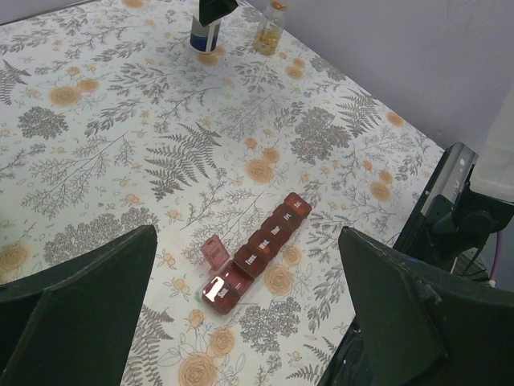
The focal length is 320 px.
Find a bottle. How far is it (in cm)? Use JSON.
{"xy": [271, 23], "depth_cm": 61.4}
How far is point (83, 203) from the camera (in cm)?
39.3
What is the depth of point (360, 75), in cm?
72.3
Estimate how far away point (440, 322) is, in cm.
7.1
